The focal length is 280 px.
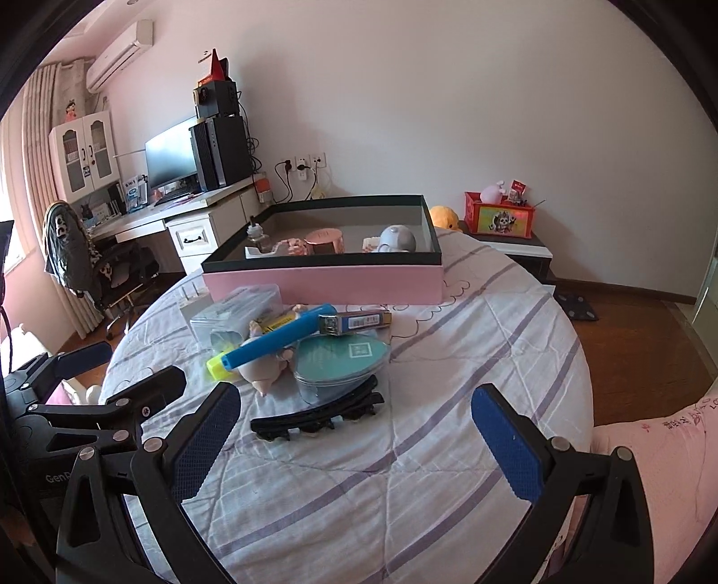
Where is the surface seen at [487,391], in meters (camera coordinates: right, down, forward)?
(0.053, 0.033, 0.097)

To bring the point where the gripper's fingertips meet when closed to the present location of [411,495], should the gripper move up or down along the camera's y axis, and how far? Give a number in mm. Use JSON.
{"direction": "down", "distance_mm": 73}

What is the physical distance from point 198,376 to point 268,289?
11.5 centimetres

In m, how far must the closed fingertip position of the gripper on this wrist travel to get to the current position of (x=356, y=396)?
0.053

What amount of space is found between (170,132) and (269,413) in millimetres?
1806

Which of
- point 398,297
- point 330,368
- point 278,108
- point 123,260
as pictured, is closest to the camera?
point 330,368

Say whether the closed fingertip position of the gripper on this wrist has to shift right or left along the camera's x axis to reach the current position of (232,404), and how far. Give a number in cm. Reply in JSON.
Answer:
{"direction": "left", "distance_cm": 5.0}

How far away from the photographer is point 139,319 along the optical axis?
0.318m

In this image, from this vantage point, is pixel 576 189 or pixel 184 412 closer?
pixel 184 412

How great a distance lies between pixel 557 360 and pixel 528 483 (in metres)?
0.188

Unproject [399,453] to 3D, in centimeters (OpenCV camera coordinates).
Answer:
(2.9, 9.3, 15.8)

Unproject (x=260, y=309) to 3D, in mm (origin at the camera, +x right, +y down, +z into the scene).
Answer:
(-89, 1, 254)

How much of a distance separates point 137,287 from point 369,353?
75.70 inches

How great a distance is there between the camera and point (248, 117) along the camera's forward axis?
47.34 inches

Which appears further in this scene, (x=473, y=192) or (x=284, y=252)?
(x=473, y=192)

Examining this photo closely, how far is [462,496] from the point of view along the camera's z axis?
12.6cm

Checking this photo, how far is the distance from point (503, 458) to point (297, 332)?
0.161 meters

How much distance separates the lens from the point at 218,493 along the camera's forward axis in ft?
0.444

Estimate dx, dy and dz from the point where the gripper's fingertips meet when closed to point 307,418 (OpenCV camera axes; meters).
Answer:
(-0.032, 0.037, 0.044)

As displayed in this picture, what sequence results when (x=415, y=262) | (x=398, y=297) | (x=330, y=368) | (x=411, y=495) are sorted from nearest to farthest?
1. (x=411, y=495)
2. (x=330, y=368)
3. (x=415, y=262)
4. (x=398, y=297)

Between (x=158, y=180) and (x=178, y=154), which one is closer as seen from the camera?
(x=178, y=154)

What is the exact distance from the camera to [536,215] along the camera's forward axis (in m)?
1.238

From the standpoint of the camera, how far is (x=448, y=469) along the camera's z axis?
0.469ft

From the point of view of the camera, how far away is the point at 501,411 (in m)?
0.084

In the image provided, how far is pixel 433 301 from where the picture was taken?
0.922 feet

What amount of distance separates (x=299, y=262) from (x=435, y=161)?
125.5cm

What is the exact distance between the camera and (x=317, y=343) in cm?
20.8
